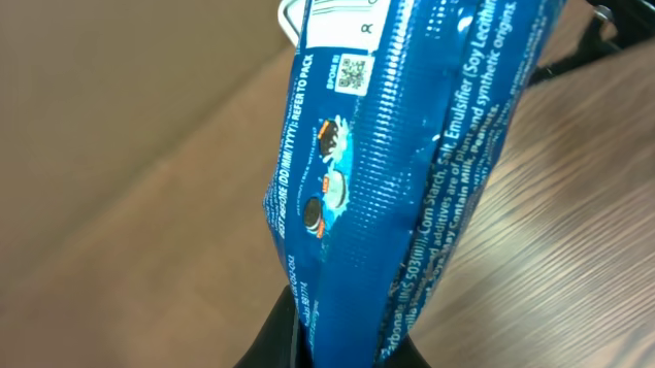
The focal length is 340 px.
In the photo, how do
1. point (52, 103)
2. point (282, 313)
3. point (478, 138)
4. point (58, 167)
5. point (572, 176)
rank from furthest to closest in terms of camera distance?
point (58, 167), point (52, 103), point (572, 176), point (282, 313), point (478, 138)

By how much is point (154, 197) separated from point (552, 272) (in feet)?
1.763

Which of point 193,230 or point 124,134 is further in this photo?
point 124,134

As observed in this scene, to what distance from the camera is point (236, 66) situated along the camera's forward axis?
20.93 inches

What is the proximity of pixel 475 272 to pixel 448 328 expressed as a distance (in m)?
0.057

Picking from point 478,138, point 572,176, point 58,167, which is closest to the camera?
point 478,138

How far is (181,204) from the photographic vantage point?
1.655 ft

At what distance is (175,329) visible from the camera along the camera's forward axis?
426 mm

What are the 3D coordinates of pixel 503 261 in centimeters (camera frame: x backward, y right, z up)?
(-30.7, 16.3, -7.2)

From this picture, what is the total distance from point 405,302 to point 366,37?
0.154ft

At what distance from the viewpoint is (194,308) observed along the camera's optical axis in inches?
16.74

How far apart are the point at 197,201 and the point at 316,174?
47.0cm

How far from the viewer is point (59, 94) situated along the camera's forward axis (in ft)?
1.434

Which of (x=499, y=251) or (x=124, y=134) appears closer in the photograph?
(x=499, y=251)

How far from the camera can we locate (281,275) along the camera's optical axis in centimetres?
39.3

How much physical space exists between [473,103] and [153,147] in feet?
1.973

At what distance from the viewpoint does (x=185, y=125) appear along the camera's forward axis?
56.0cm

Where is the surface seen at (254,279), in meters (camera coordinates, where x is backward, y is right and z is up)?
(-0.406, -0.089, -0.116)

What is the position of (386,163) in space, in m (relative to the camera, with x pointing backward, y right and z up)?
(-0.054, 0.009, 0.003)

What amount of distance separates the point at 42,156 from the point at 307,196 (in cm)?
58.6

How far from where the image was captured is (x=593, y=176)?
0.303 m

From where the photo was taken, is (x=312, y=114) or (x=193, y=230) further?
(x=193, y=230)

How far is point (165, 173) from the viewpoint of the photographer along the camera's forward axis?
54.5 centimetres
